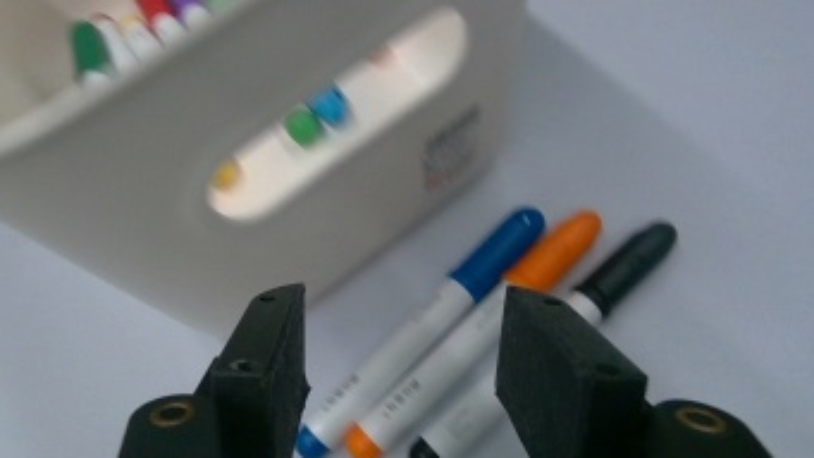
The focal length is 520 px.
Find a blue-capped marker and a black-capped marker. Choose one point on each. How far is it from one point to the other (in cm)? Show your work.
Blue-capped marker: pixel (421, 342), depth ≈ 20.2 cm
Black-capped marker: pixel (614, 280), depth ≈ 19.7 cm
Gap across the image ≈ 7.7 cm
Depth gap = 20.2 - 19.7 = 0.5 cm
Total distance = √(gap across the image² + depth gap²) = √(7.7² + 0.5²) = 7.7 cm
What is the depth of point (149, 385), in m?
0.23
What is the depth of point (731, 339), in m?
0.20
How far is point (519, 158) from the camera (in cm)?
23.9
